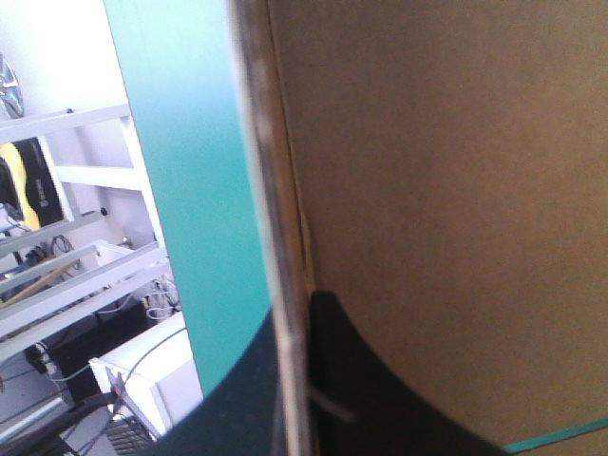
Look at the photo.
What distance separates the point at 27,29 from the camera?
Its depth is about 2519 mm.

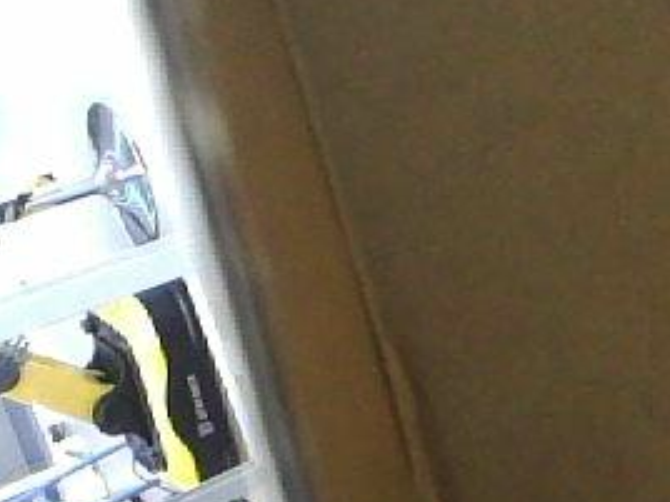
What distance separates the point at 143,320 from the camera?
Its depth is about 2985 mm.

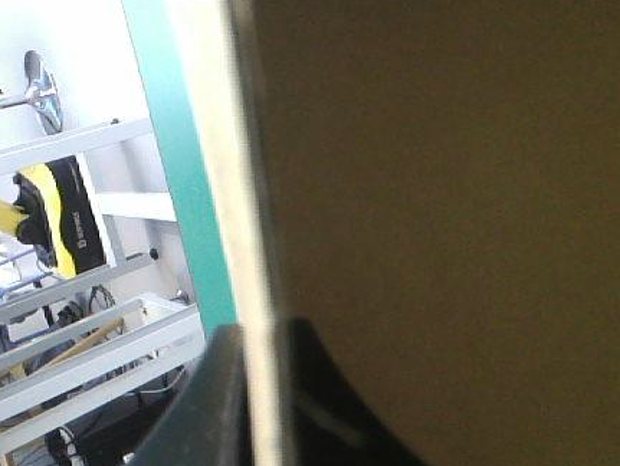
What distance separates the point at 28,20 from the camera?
Its depth is about 3011 mm.

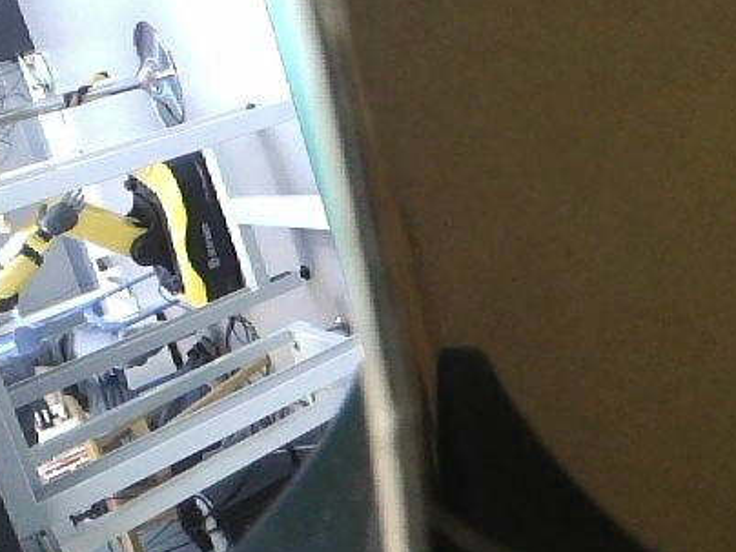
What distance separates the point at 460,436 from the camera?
Its depth is about 95 mm.

